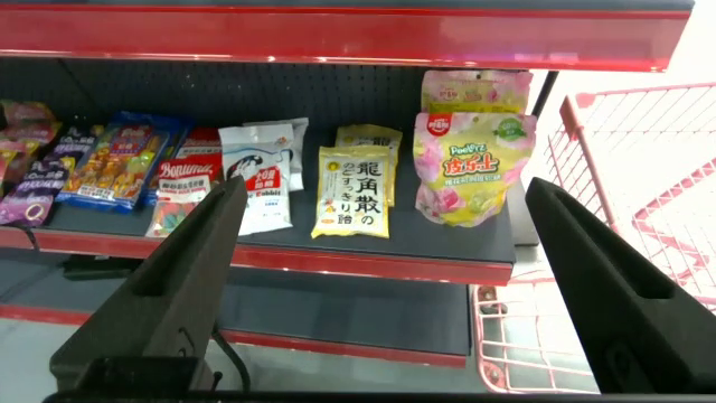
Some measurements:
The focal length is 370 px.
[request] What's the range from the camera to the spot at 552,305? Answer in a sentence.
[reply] The depth is 1.002 m.
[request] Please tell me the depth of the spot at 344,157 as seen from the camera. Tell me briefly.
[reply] Approximately 0.699 m.
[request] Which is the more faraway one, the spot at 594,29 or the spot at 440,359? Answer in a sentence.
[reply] The spot at 440,359 lies farther out.
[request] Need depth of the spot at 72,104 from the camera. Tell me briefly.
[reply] 0.819 m, roughly.
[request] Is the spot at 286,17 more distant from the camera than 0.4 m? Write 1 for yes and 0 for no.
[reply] 0
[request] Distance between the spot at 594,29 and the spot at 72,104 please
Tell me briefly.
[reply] Roughly 0.982 m in a straight line.
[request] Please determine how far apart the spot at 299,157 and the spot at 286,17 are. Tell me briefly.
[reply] About 0.454 m apart.
